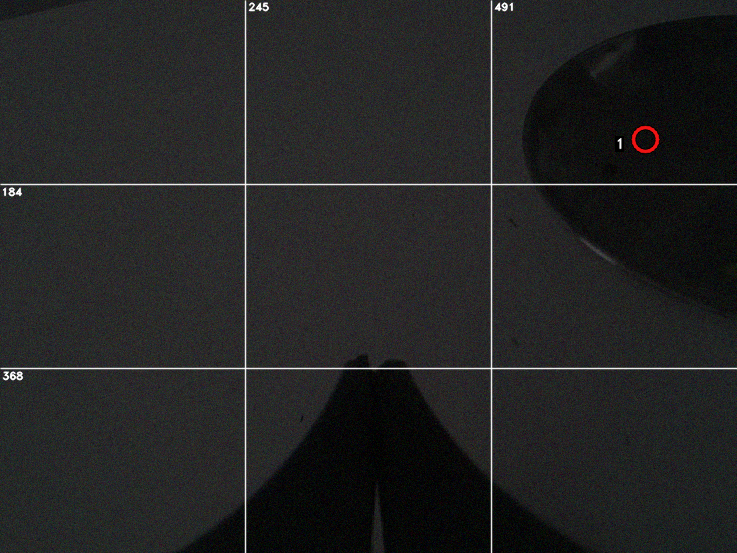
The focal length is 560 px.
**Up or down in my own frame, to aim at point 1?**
Up.

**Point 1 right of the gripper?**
Yes.

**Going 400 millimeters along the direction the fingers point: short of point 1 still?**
No.

